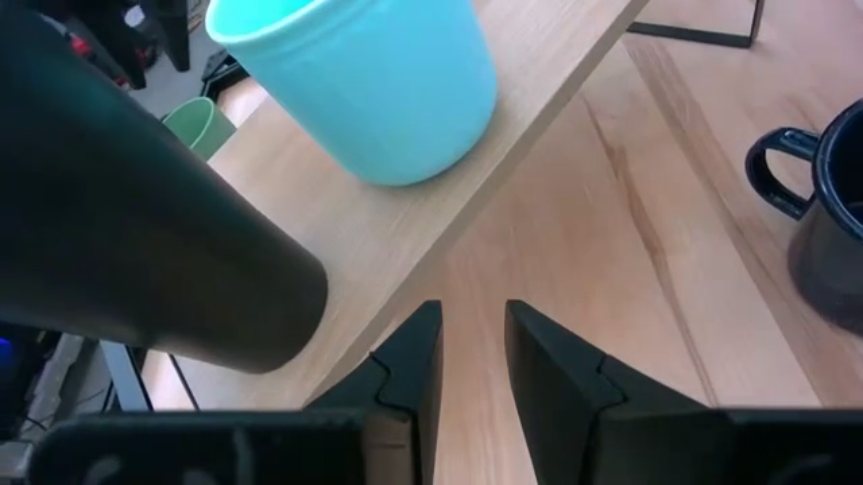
Are the gripper and the cyan mug located at [372, 66] aligned to within 0.05 meters? Return JSON. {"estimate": false}
Should the end effector go left or right so it's aligned with the black cup located at [825, 251]? Return JSON. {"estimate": "right"}
Where do I need to move, side to side and up and down, to be pointing at the thin dark bracket located at [699, 35]? Use metres. Return JSON. Positive means right and down. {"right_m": 0.203, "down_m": -0.097}
How far in the gripper's pointing direction does the black cup located at [825, 251] lie beyond the fingertips? Use metres. Return JSON. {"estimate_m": 0.086}
